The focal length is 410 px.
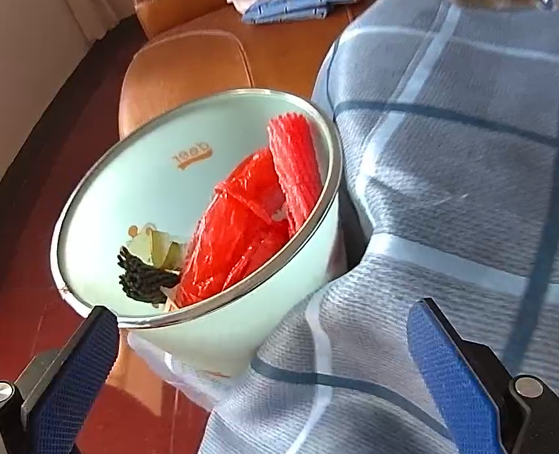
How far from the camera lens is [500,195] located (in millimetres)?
177

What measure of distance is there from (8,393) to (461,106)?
0.26 m

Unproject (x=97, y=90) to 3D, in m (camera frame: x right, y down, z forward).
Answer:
(-1.000, -0.740, 2.018)

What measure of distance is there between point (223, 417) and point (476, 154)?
0.25m

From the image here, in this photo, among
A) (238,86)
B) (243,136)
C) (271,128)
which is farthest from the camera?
(238,86)

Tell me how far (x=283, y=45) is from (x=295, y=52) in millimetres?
38

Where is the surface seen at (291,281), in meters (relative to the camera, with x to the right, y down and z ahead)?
(0.006, 0.030, 0.225)

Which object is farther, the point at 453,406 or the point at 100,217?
the point at 100,217

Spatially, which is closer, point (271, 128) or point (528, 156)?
point (528, 156)

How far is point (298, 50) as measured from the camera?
2.800ft

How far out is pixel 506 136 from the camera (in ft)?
0.67

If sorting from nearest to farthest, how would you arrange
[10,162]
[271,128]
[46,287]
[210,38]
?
1. [271,128]
2. [210,38]
3. [46,287]
4. [10,162]

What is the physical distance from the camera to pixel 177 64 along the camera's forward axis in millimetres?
950

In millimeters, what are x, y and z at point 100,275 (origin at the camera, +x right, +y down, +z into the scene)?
(-144, 41, 311)

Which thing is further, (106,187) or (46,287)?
(46,287)

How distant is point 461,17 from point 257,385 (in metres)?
0.33

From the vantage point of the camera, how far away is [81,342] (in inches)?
3.44

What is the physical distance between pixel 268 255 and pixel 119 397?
76.1 centimetres

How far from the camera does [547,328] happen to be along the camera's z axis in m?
0.13

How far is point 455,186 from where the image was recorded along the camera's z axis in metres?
0.18

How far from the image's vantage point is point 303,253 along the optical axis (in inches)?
8.51

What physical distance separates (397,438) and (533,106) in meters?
0.21

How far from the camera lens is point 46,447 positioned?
65mm
